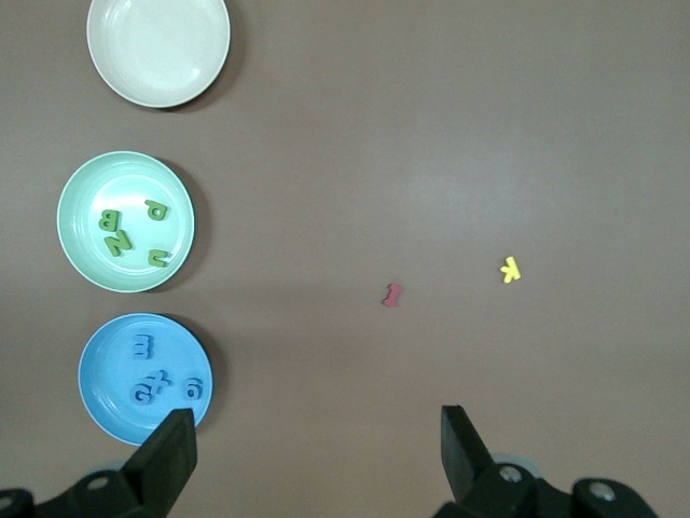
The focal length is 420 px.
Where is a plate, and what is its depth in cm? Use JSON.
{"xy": [159, 51], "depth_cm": 58.6}
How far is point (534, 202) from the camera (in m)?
0.578
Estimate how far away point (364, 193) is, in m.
0.588
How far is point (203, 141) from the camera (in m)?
0.594
